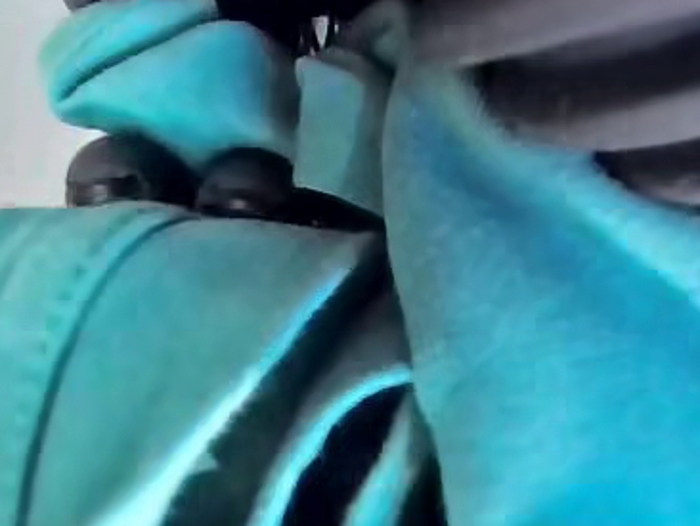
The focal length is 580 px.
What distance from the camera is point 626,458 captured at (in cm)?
4.9

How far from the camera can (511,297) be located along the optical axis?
6.1 centimetres

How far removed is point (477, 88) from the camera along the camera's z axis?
68 millimetres

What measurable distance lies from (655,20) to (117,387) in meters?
0.060

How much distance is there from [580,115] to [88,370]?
0.057 metres

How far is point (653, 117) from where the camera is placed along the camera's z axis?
0.183 ft

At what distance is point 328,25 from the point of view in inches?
3.41

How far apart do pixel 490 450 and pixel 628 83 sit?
3.9 cm

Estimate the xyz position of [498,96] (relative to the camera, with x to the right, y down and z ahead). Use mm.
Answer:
(17, -20, 67)

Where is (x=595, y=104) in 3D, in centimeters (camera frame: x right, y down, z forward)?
(2.6, -1.7, 6.0)

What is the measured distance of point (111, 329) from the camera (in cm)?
5.9

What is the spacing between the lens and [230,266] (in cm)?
6.5

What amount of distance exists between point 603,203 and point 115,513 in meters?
0.057

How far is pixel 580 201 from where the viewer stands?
64 millimetres

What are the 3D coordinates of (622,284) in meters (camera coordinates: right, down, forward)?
(0.030, 0.002, 0.062)

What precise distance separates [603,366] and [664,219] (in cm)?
2.1

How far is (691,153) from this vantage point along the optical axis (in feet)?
0.194
